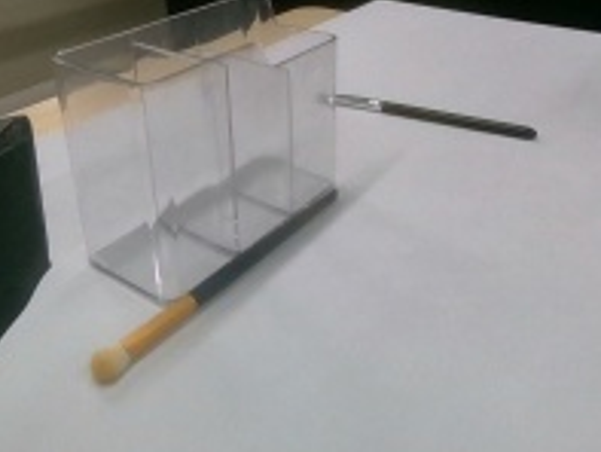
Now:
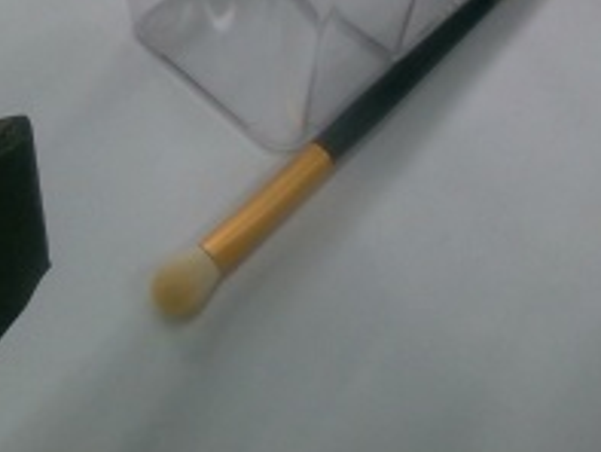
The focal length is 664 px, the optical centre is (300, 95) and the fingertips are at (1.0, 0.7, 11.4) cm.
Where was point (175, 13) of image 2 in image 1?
[114, 250]
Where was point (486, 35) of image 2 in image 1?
[296, 242]
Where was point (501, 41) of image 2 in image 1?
[305, 243]
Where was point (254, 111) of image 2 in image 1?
[156, 288]
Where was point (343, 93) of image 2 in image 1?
[204, 273]
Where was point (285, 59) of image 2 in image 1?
[174, 262]
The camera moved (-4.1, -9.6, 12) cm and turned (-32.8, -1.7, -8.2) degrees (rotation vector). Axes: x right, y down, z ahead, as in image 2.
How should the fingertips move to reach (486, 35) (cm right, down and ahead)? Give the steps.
In image 1: (296, 242)
Lens distortion: small
With the camera's turn undone = (296, 242) rotated by (32.8, 1.7, 8.2) degrees = (323, -150)
Disparity in y = -150 − 35 = -185 px
Pixels from centre = -150 − 95 = -245 px
Depth = (focal length × move down − pixels from centre × move ahead) ÷ disparity = (664 × (-9.6) − (-245) × 12) ÷ (-185) = (-6374.4 − (-2940)) ÷ (-185) = -3434.4 ÷ (-185) = 18.6 cm
Right of the camera = (x − centre x) × depth ÷ focal length = (486 − 300) × 18.6 ÷ 664 = 5.2 cm
Down from the camera = (y − centre y) × depth ÷ focal length = (35 − 95) × 18.6 ÷ 664 = -1.7 cm
Offset = (right, down, depth) − fingertips = (5.2, -1.7, 18.6) − (1.0, 0.7, 11.4) = (4.2, -2.4, 7.2) cm
Between the fingers? no
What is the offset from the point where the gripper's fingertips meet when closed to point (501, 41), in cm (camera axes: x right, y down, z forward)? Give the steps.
In image 1: (305, 243)
Lens distortion: small
With the camera's turn undone = (305, 243) rotated by (32.8, 1.7, 8.2) degrees = (332, -148)
Disparity in y = -148 − 41 = -189 px
Pixels from centre = -148 − 95 = -243 px
Depth = (focal length × move down − pixels from centre × move ahead) ÷ disparity = (664 × (-9.6) − (-243) × 12) ÷ (-189) = (-6374.4 − (-2916)) ÷ (-189) = -3458.4 ÷ (-189) = 18.3 cm
Right of the camera = (x − centre x) × depth ÷ focal length = (501 − 300) × 18.3 ÷ 664 = 5.5 cm
Down from the camera = (y − centre y) × depth ÷ focal length = (41 − 95) × 18.3 ÷ 664 = -1.5 cm
Offset = (right, down, depth) − fingertips = (5.5, -1.5, 18.3) − (1.0, 0.7, 11.4) = (4.5, -2.2, 6.9) cm
Between the fingers? no
